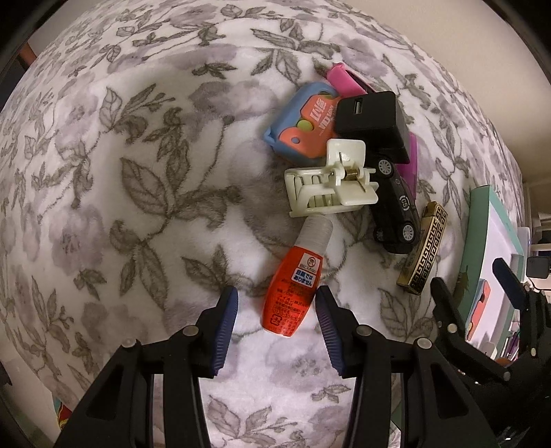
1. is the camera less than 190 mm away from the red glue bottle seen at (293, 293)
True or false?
true
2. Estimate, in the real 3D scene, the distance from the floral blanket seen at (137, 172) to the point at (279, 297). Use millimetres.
Close to 125 mm.
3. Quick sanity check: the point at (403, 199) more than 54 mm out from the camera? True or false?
true
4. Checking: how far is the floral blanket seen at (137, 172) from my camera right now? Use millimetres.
Its depth is about 120 mm.
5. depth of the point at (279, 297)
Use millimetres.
Estimated at 109 mm.
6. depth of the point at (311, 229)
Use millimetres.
Roughly 123 mm from the viewpoint.
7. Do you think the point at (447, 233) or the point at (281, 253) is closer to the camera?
The point at (281, 253).
